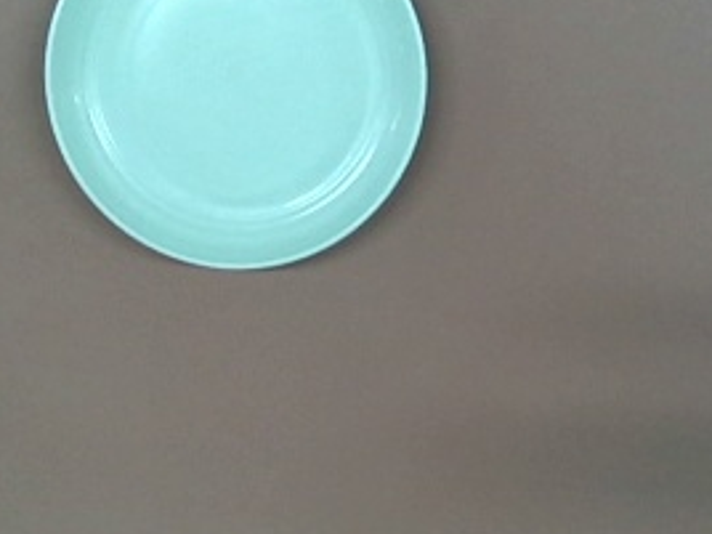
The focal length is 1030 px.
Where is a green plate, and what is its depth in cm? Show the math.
Location: (240, 78)
Edge pixels: (43, 77), (429, 77)
Size in the image = 429 - 43 = 386 px
Actual size ~ 20.0 cm
Depth = focal length * actual size / size in the image = 1030 * 20.0 / 386 = 53.4 cm
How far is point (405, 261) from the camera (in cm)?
57.9
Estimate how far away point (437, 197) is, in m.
0.572
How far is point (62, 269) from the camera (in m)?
0.584
